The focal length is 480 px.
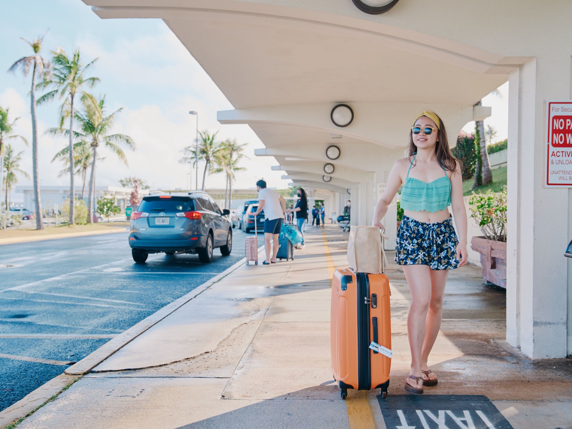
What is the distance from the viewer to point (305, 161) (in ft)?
75.5

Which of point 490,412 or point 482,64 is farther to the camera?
point 482,64

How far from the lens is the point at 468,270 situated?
9.42 meters

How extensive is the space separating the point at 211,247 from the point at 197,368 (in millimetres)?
7973

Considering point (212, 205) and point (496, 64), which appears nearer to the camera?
point (496, 64)

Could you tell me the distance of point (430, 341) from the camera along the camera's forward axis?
348cm

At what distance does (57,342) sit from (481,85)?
27.2 feet

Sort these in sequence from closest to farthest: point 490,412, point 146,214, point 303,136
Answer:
point 490,412
point 146,214
point 303,136

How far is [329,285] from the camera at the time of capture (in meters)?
7.94

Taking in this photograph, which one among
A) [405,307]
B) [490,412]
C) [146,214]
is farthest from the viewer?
[146,214]

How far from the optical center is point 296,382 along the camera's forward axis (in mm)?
3530

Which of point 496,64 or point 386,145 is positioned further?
point 386,145

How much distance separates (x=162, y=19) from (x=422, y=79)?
5.06 metres

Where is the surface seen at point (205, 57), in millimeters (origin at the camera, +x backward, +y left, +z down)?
(-7624, 1287, -2495)

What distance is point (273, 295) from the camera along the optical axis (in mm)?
7081

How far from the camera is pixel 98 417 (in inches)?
119

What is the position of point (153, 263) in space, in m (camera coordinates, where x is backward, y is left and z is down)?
(-11.85, 3.27, 1.21)

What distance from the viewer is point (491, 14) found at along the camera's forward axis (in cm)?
399

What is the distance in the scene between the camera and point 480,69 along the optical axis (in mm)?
4460

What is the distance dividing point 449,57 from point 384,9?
0.86 m

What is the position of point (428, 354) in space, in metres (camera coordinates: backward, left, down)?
(-3.78, -1.12, 1.10)

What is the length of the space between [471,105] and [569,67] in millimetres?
7393

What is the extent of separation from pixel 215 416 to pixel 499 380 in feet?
6.82
